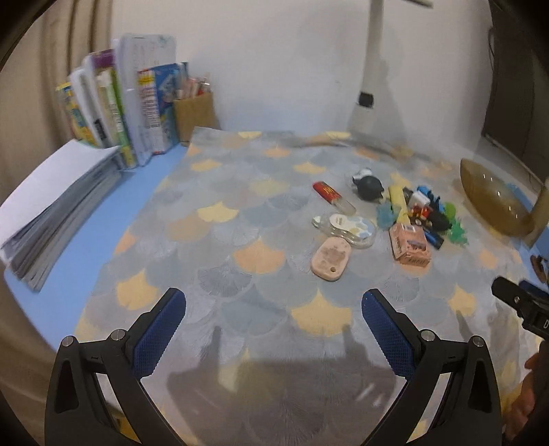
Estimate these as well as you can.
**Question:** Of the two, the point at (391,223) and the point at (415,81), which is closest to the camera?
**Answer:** point at (391,223)

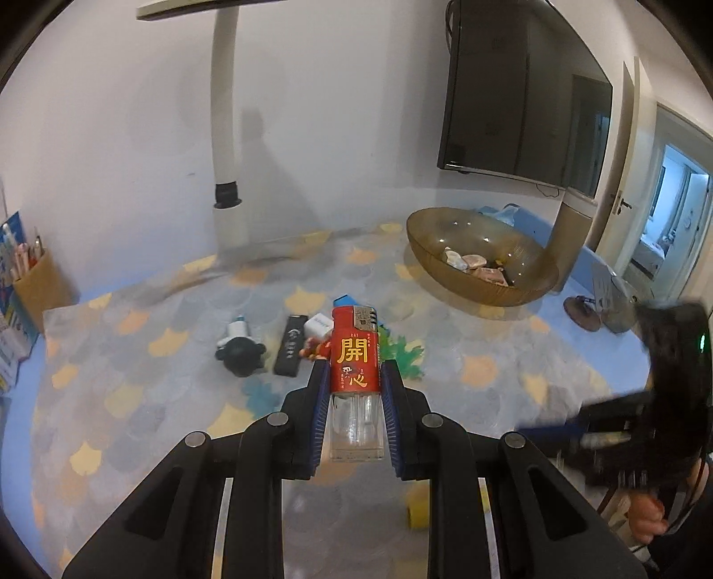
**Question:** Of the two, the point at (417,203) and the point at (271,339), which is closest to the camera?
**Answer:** point at (271,339)

